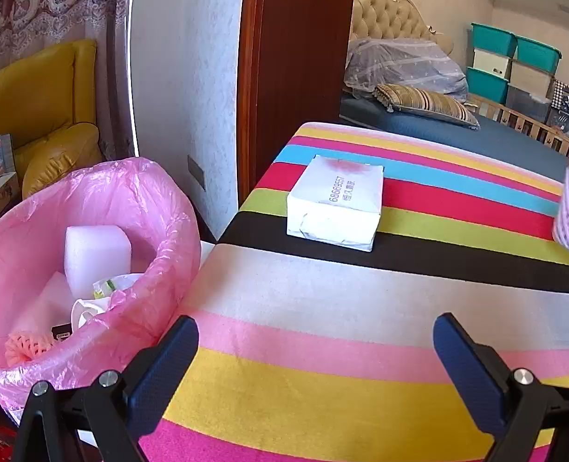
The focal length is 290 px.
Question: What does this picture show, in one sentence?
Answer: A gripper is over a colorful striped surface with a white box on it, next to a pink-lined bin in a room with a bed.

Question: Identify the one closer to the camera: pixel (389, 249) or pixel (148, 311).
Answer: pixel (148, 311)

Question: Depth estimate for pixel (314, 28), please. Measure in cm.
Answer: 54.2

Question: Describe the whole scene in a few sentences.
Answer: A small white box sits on a table or board covered with bright stripes, with dark gripper fingers reaching in from the lower edge. To the left is a bin lined with a pink plastic bag that holds a pale block and other items. Behind are a yellow armchair, a bed with a striped pillow, and stacked storage boxes with teal lids.

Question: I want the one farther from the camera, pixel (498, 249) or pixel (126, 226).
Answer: pixel (126, 226)

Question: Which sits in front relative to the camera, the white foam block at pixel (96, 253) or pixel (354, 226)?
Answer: pixel (354, 226)

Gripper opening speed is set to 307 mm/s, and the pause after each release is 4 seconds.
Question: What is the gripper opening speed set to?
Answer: 307 mm/s

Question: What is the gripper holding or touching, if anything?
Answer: It isn't holding anything.

